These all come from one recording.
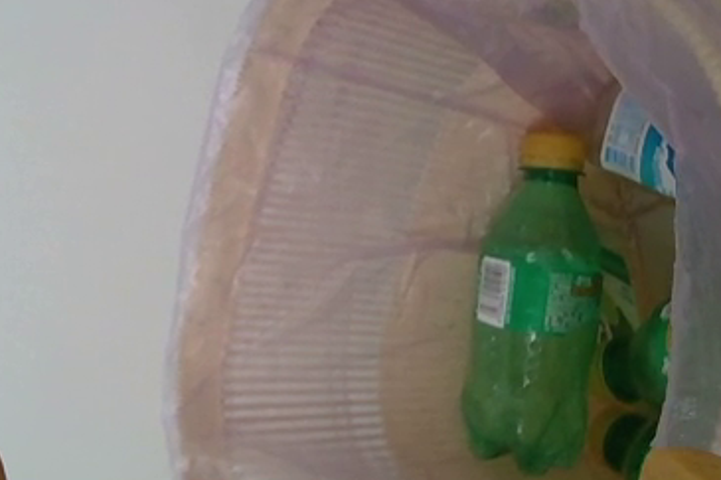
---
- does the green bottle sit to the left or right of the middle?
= right
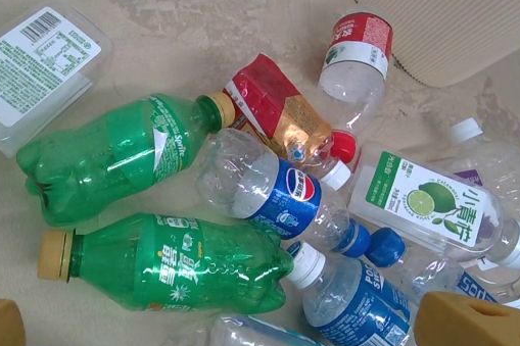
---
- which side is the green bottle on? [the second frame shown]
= left
